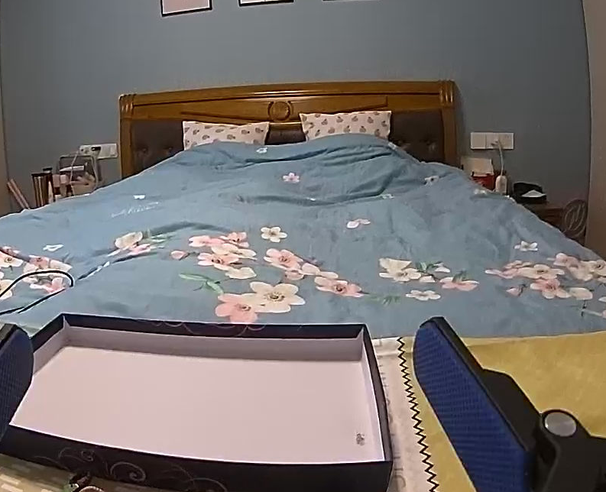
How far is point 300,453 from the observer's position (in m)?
0.30

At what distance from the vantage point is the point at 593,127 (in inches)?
88.81

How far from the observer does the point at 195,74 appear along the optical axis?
241.2 centimetres

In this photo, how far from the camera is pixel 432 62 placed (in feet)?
7.53

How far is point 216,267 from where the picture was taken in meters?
0.80

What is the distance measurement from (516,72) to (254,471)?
101.32 inches

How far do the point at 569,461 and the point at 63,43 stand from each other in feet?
10.05

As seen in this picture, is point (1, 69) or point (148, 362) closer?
point (148, 362)

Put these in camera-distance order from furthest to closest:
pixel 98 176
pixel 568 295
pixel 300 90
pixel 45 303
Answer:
1. pixel 98 176
2. pixel 300 90
3. pixel 568 295
4. pixel 45 303

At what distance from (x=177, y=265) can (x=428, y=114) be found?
184.7 centimetres

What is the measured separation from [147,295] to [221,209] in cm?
52.6

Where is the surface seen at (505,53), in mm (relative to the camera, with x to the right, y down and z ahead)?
(1147, -999, 2243)

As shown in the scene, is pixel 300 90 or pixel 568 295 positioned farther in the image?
pixel 300 90

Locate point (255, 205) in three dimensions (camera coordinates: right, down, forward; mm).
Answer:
(-134, -114, 1328)

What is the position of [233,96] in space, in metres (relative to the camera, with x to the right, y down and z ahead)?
(-0.355, -0.784, 2.363)

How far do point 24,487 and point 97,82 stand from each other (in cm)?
270.5

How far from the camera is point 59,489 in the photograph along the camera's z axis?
9.55 inches

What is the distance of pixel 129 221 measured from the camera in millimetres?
1173

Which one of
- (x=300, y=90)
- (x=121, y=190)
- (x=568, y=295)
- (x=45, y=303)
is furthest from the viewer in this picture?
(x=300, y=90)

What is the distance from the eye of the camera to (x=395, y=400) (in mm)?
362

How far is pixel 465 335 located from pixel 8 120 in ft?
10.04

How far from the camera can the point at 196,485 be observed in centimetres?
25.5

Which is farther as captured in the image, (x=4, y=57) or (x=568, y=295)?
(x=4, y=57)
